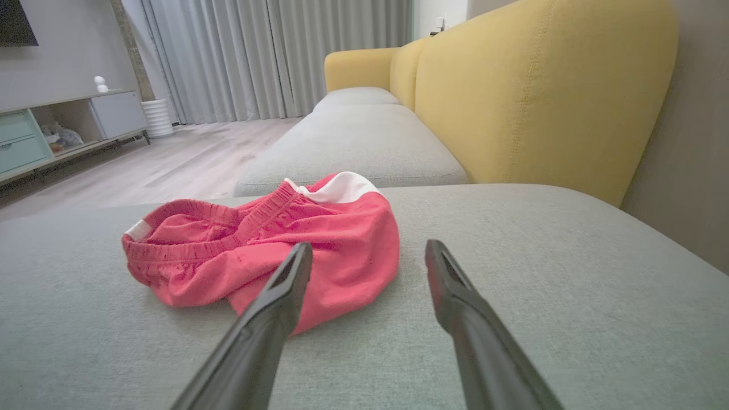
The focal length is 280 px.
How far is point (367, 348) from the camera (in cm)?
19.5
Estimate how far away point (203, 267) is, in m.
0.21
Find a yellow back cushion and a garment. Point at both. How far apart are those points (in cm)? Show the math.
Yellow back cushion: at (545, 74), depth ≈ 48.8 cm
Garment: at (206, 249), depth ≈ 23.6 cm
Difference across the image ≈ 53.9 cm
Depth difference = 48.8 − 23.6 = 25.2 cm
Distance = √(difference across the image² + depth difference²) = √(53.9² + 25.2²) = 59.5 cm
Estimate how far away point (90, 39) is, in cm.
231.7
